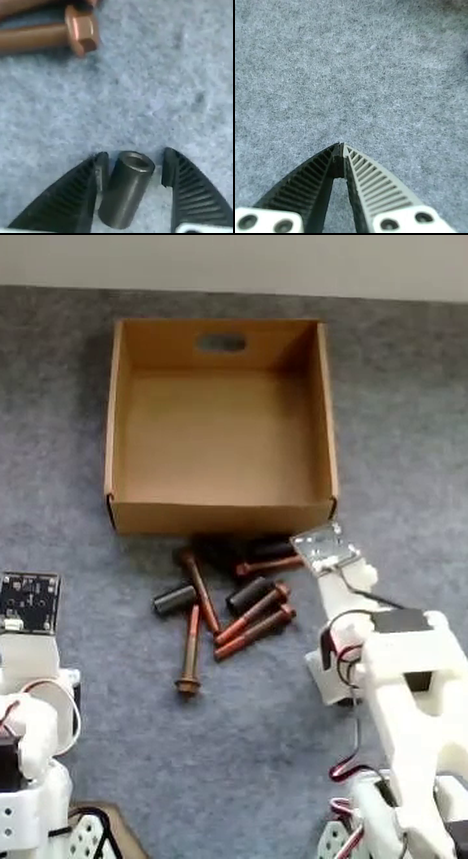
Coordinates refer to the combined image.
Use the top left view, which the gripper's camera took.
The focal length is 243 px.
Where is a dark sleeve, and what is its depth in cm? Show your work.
Position in the image: (124, 193)
Opposite edges: (108, 225), (140, 153)
Span in the image = √((140 - 108)² + (225 - 153)²) = 79 px
True span ≈ 3.5 cm
Depth = focal length × true span / span in the image = 243 × 3.5 / 79 = 10.8 cm
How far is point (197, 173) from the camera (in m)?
0.10
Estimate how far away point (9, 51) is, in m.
0.10
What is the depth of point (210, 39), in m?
0.10
